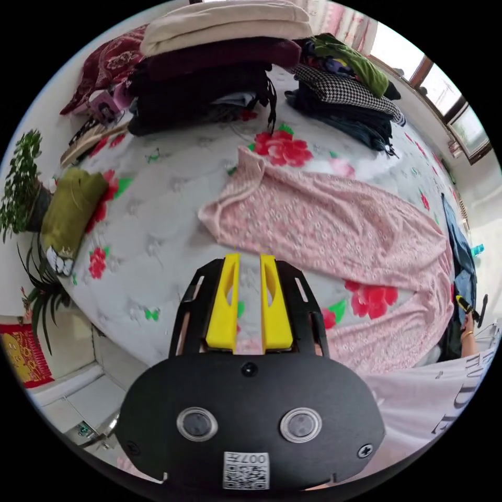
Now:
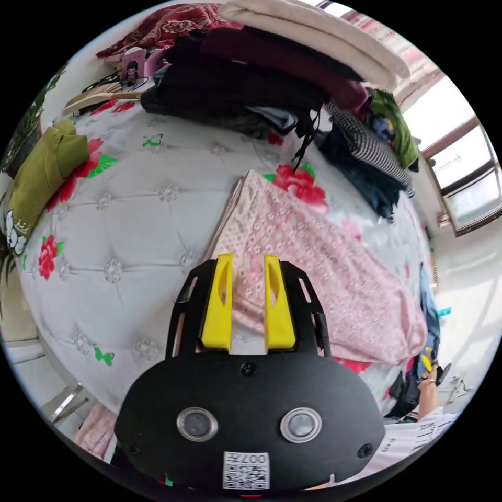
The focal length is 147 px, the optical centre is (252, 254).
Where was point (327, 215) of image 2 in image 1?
[315, 162]
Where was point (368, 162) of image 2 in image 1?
[341, 103]
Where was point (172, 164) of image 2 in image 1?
[174, 166]
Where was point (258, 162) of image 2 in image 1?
[238, 139]
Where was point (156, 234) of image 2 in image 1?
[177, 214]
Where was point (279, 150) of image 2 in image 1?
[254, 122]
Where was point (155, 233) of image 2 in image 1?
[176, 214]
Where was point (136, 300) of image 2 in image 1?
[173, 262]
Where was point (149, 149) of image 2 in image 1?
[154, 162]
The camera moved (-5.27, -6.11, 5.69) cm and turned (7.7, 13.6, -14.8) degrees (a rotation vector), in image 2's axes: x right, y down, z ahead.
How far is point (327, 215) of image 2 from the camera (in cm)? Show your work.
Match in image 1: (315, 162)
Lens distortion: too large to triangulate
Depth by eye ≈ 30.0 cm
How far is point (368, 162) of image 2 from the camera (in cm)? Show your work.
Match in image 1: (341, 103)
Lens distortion: too large to triangulate
Depth by eye ≈ 31.3 cm
